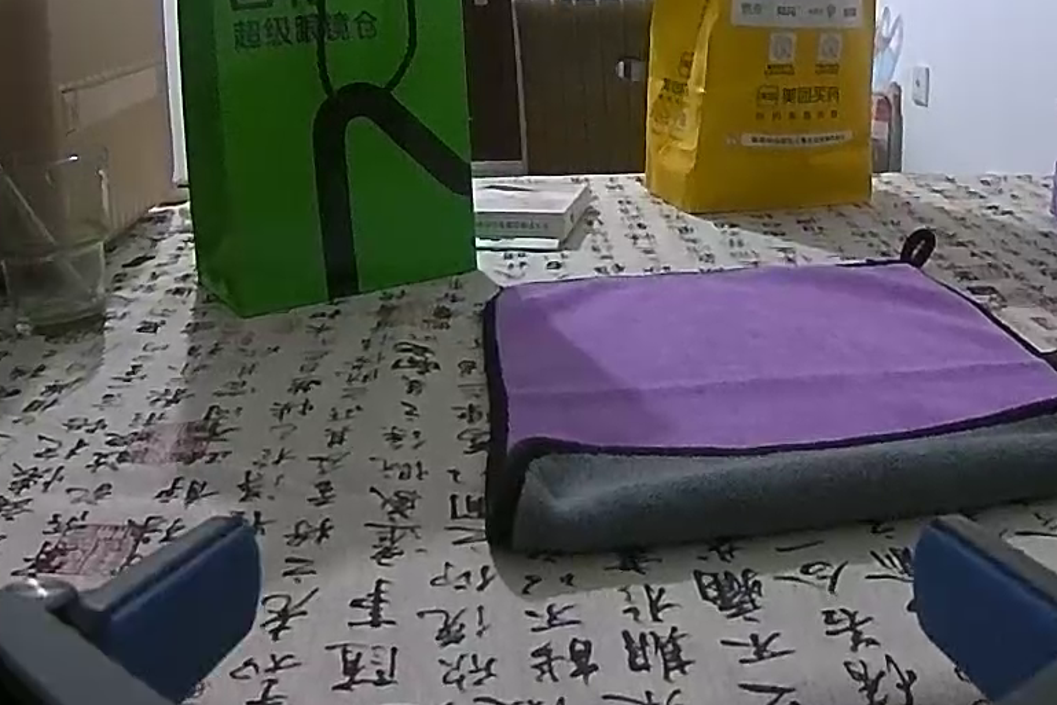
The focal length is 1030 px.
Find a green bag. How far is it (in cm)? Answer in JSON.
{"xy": [329, 74], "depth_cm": 60.2}
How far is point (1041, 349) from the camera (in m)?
0.532
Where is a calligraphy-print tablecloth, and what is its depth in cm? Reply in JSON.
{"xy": [322, 459], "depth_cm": 41.9}
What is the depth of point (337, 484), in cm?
39.6
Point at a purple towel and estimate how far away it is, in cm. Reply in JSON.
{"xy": [762, 342], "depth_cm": 53.9}
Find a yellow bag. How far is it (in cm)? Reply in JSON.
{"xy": [762, 33], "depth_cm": 79.9}
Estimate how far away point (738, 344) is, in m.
0.534
